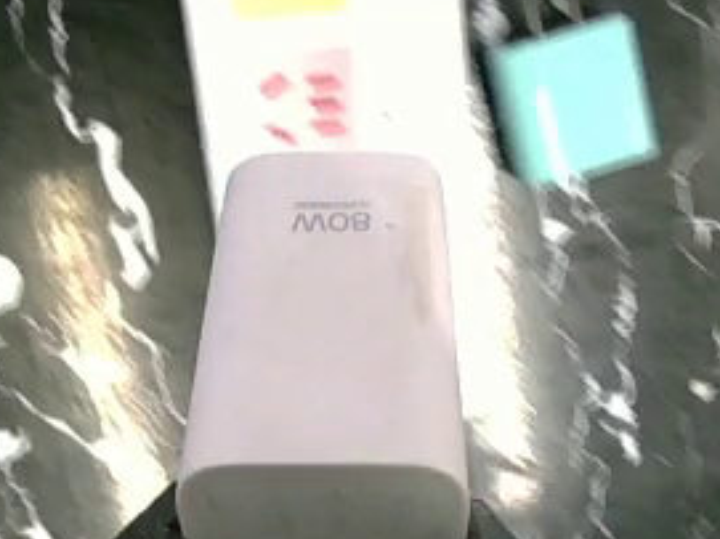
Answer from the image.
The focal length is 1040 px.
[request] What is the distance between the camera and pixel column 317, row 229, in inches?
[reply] I'd say 5.2in.
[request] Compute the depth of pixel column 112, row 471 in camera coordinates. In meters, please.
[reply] Looks like 0.356m.
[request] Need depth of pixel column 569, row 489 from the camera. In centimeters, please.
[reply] 37.6cm.
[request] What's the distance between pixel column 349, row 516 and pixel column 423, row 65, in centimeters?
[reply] Straight line: 21.6cm.
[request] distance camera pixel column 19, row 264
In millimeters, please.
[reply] Close to 337mm.
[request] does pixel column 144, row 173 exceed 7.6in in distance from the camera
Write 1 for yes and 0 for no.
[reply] 1
